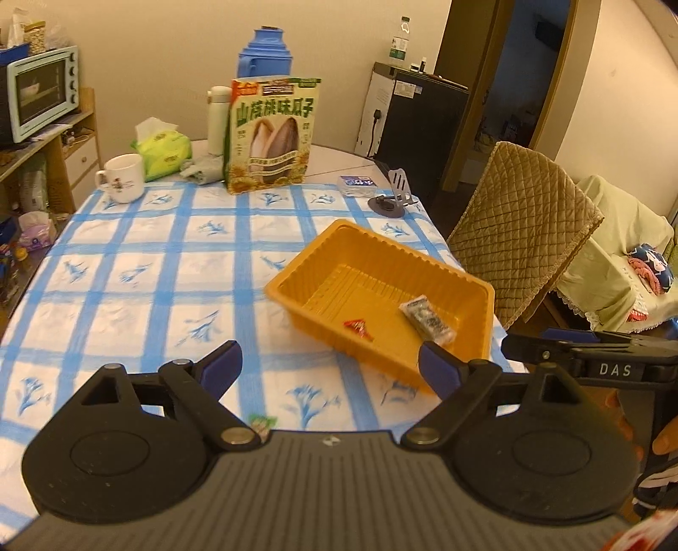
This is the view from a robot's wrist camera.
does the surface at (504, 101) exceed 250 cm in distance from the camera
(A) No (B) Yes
(B) Yes
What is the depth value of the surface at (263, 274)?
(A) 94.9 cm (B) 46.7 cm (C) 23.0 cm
(B) 46.7 cm
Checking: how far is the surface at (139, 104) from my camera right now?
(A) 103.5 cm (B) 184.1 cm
(A) 103.5 cm
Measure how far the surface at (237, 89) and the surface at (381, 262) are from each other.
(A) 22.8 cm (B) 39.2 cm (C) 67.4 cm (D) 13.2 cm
(B) 39.2 cm
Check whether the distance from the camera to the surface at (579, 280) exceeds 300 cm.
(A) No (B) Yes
(A) No
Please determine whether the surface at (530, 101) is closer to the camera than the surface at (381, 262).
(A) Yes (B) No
(B) No
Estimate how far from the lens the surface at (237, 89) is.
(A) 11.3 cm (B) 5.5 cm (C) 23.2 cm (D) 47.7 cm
(D) 47.7 cm
